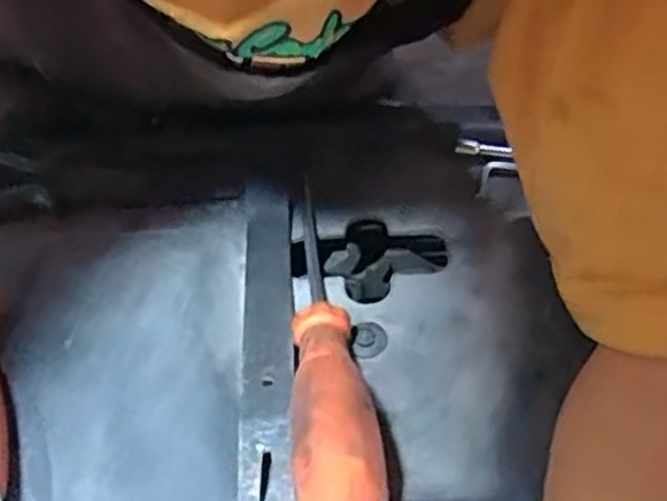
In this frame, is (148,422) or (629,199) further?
(148,422)

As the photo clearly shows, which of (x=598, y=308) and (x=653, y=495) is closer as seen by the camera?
(x=653, y=495)

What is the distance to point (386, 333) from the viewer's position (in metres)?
0.334

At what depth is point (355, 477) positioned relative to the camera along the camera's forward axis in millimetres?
236

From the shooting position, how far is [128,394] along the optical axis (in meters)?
0.300

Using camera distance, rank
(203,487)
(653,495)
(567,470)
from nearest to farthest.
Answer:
(653,495) < (567,470) < (203,487)

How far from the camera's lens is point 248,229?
0.389 metres

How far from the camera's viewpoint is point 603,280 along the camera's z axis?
237 millimetres

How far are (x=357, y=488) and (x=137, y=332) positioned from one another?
130 millimetres

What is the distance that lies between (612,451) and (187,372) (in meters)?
0.169

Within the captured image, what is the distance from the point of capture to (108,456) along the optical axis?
283mm

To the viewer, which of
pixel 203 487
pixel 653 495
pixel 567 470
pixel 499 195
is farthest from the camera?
pixel 499 195

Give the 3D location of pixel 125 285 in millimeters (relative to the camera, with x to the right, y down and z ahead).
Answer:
(-92, 16, 343)

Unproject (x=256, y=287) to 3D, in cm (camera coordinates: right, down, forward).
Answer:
(-3.6, 1.8, 35.5)

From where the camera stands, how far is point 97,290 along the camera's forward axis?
0.343 metres

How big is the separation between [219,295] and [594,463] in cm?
18.8

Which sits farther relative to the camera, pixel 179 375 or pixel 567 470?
pixel 179 375

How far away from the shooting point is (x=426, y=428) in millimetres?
305

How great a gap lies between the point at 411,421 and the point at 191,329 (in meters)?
0.101

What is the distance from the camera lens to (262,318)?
1.104 ft

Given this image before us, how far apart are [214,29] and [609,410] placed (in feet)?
0.576

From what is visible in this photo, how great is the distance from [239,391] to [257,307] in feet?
0.166

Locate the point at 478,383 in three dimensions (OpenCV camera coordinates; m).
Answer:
(0.062, 0.057, 0.311)
